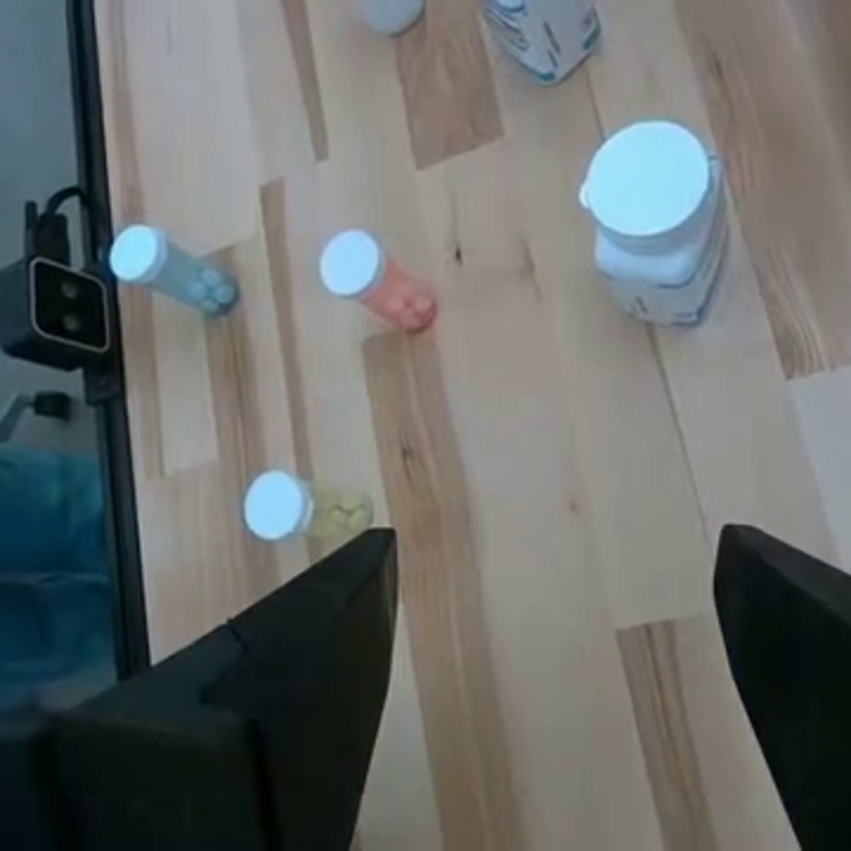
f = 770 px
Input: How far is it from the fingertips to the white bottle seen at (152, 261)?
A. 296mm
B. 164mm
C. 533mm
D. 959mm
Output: A
